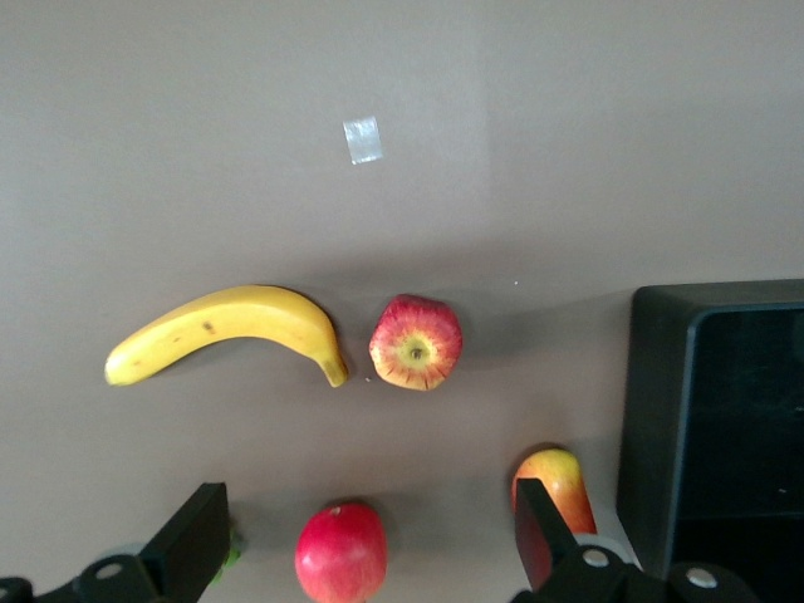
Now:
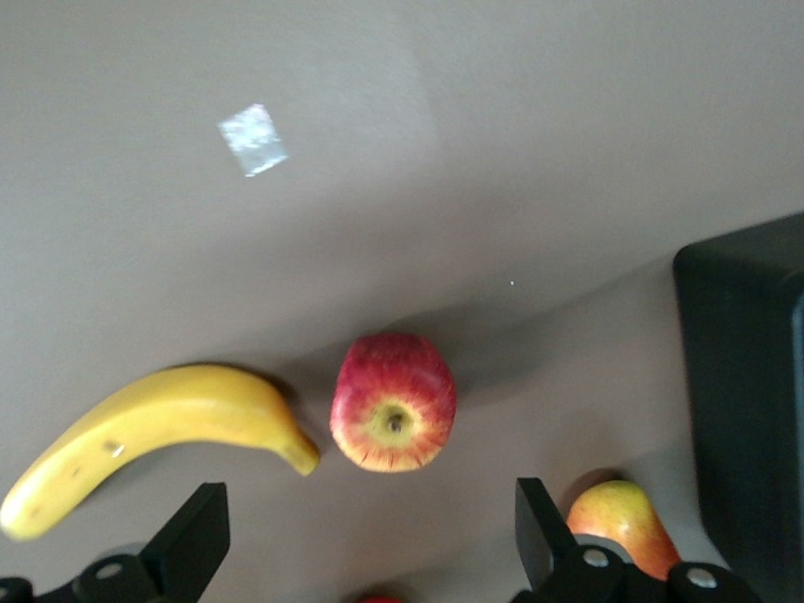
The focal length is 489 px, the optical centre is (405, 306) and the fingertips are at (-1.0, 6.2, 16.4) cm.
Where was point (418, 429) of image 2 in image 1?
[432, 360]
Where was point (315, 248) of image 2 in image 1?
[385, 224]
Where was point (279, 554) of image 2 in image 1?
[292, 452]
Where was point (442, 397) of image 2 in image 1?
[454, 341]
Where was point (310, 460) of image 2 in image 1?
[341, 375]
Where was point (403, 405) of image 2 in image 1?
[425, 341]
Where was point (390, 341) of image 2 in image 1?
[423, 299]
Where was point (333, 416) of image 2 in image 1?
[375, 338]
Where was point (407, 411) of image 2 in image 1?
[427, 346]
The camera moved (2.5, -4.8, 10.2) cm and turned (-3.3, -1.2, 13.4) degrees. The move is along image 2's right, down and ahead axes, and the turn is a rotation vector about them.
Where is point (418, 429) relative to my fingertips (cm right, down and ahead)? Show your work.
Same point in image 1: (432, 360)
Lens distortion: small
With the camera's turn undone = (432, 360) rotated by (3.3, 1.2, -13.4) degrees = (451, 323)
Disparity in y = 323 − 429 = -106 px
Pixels from centre = 323 − 306 = 17 px
Depth = (focal length × move down − pixels from centre × move ahead) / disparity = (489 × (-4.8) − 17 × 10.2) / (-106) = (-2347.2 − 173.4) / (-106) = -2520.6 / (-106) = 23.8 cm
Right of the camera = (x − centre x) × depth / focal length = (418 − 405) × 23.8 / 489 = 0.6 cm
Down from the camera = (y − centre y) × depth / focal length = (429 − 306) × 23.8 / 489 = 6.0 cm
Offset = (right, down, depth) − fingertips = (0.6, 6.0, 23.8) − (-1.0, 6.2, 16.4) = (1.6, -0.2, 7.4) cm
Between the fingers? no
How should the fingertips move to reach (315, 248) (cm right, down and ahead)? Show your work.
Same point in image 1: (385, 224)
Lens distortion: small
With the camera's turn undone = (385, 224) rotated by (3.3, 1.2, -13.4) degrees = (373, 201)
Disparity in x = 373 − 315 = 58 px
Pixels from centre = 373 − 405 = -32 px
Depth = (focal length × move right − pixels from centre × move ahead) / disparity = (489 × 2.5 − (-32) × 10.2) / 58 = (1222.5 − (-326.4)) / 58 = 1548.9 / 58 = 26.7 cm
Right of the camera = (x − centre x) × depth / focal length = (315 − 405) × 26.7 / 489 = -4.9 cm
Down from the camera = (y − centre y) × depth / focal length = (248 − 306) × 26.7 / 489 = -3.2 cm
Offset = (right, down, depth) − fingertips = (-4.9, -3.2, 26.7) − (-1.0, 6.2, 16.4) = (-3.9, -9.4, 10.3) cm
Between the fingers? no
